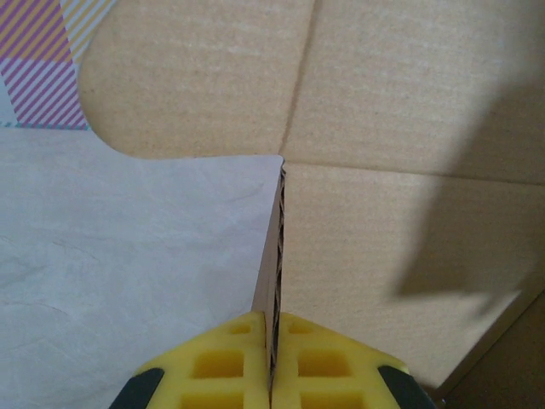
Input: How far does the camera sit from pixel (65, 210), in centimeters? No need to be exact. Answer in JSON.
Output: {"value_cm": 34}
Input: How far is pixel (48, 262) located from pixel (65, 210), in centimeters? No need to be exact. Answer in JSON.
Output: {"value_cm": 7}
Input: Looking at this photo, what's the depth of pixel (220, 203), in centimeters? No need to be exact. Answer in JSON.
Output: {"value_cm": 38}
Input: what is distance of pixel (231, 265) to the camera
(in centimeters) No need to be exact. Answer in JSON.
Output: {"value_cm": 31}
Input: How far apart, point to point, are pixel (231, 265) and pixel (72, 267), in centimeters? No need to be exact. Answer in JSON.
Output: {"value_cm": 14}
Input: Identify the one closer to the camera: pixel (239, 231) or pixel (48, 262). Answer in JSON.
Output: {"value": "pixel (48, 262)"}
